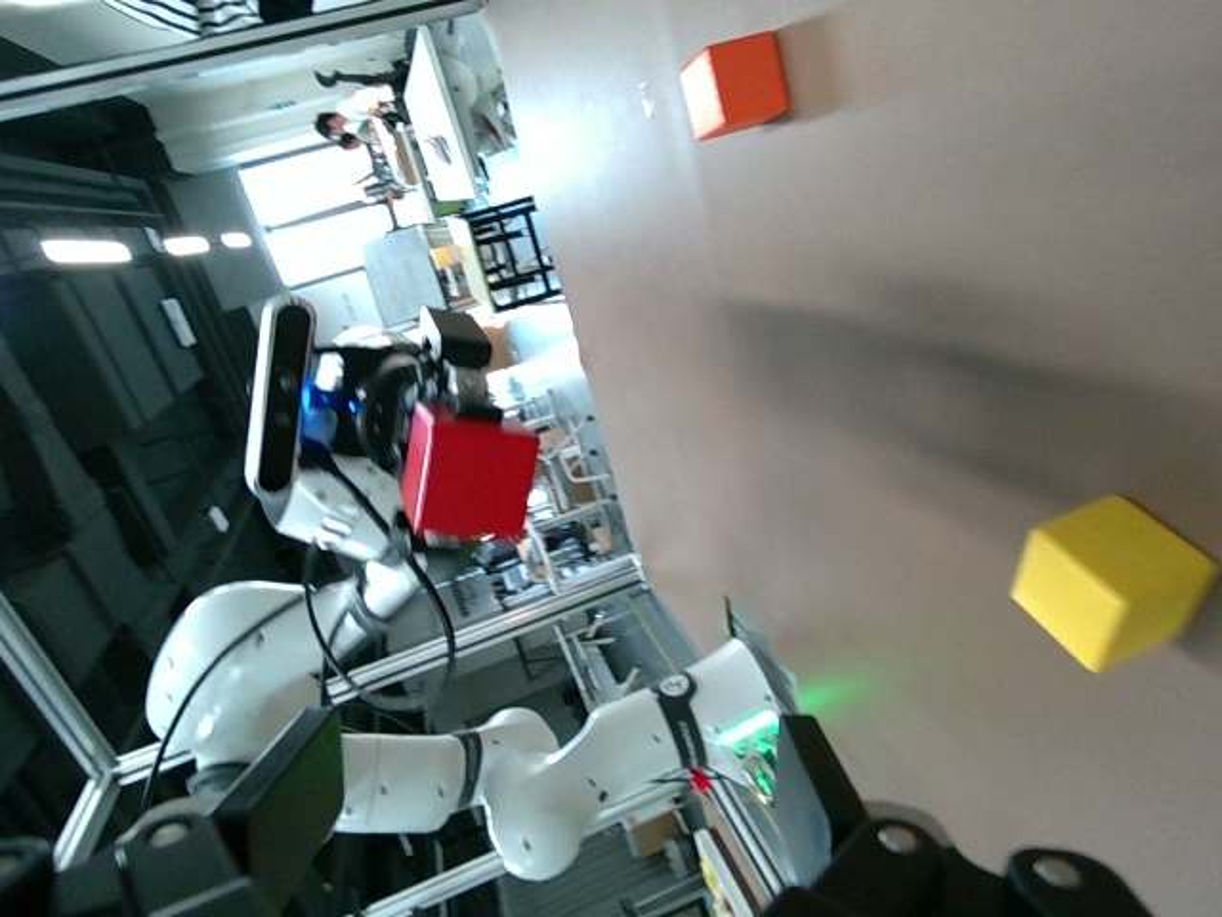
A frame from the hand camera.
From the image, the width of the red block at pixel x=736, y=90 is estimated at 6cm.
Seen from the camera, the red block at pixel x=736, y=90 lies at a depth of 47cm.
